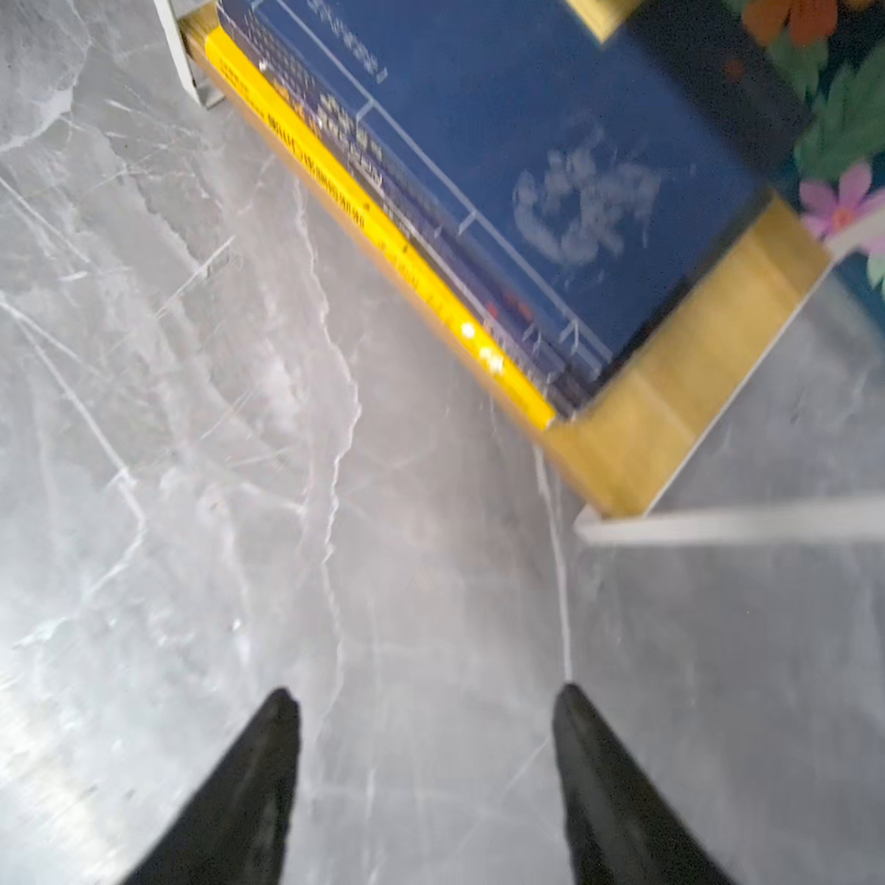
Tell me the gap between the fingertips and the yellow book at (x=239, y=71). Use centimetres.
Around 23.2cm.
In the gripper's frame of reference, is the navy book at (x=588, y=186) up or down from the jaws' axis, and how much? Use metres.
0.079m up.
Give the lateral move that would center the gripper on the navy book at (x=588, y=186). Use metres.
0.062m to the right.
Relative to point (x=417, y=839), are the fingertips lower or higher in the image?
Higher.
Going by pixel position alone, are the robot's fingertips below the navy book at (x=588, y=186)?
Yes.
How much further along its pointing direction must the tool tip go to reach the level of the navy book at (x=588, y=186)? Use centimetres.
Around 13.1cm.
